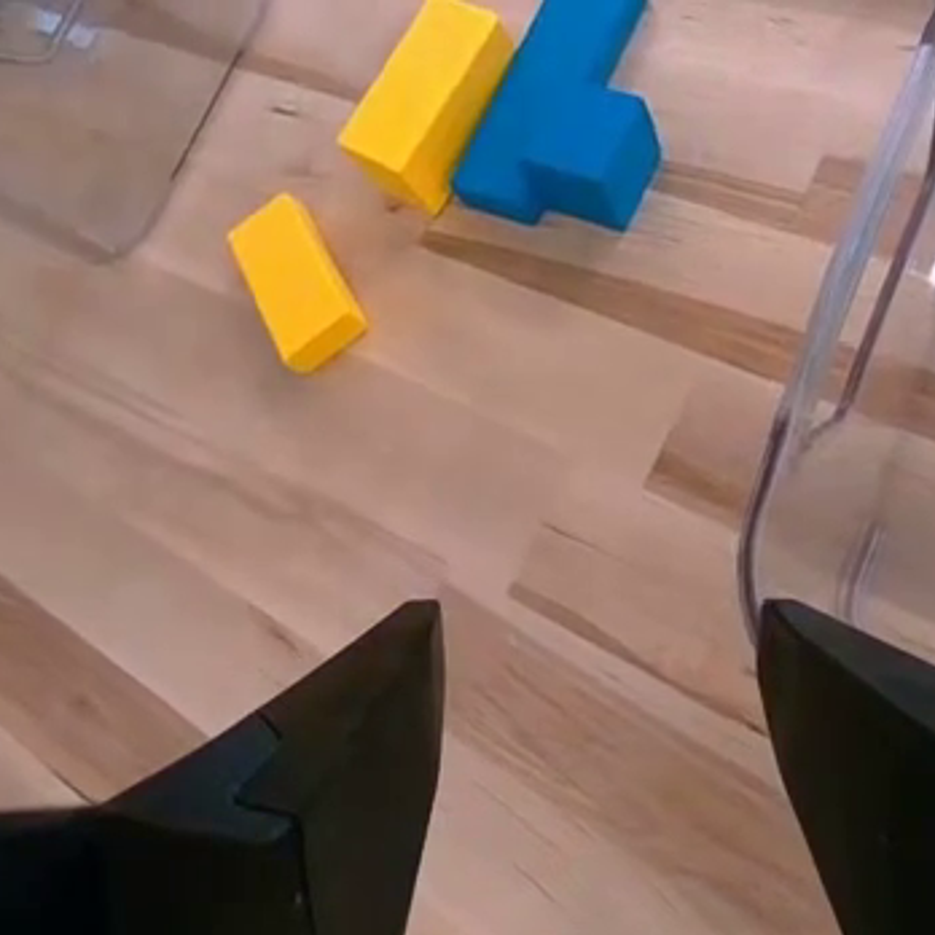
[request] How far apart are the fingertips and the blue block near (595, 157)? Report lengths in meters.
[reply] 0.184 m.
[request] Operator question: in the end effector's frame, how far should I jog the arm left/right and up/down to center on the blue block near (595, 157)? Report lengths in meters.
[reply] Right: 0.008 m and up: 0.056 m.
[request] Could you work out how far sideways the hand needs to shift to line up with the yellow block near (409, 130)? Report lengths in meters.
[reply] Left: 0.050 m.
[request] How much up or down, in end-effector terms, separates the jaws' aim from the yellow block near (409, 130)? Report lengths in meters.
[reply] Up: 0.065 m.
